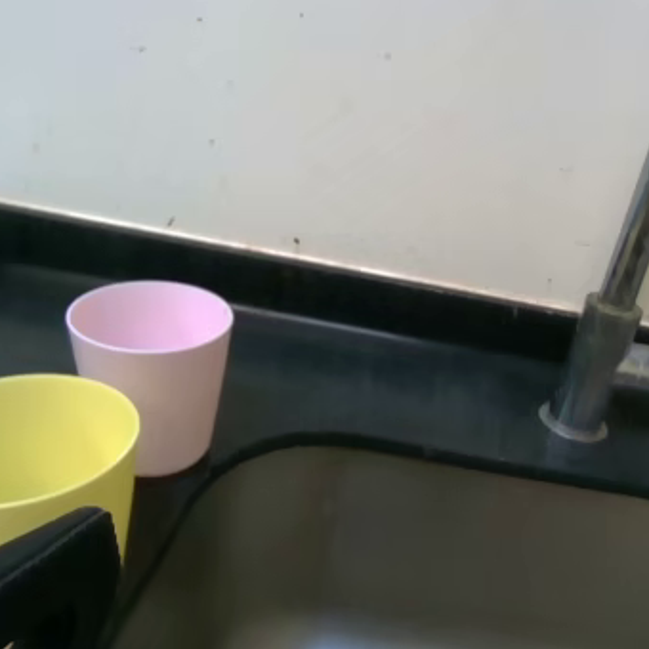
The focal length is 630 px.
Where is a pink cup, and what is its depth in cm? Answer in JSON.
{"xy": [147, 325], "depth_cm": 33.3}
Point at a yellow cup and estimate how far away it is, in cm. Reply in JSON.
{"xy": [8, 453], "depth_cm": 25.4}
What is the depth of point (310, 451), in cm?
37.4
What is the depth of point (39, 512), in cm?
20.5
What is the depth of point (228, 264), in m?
0.497
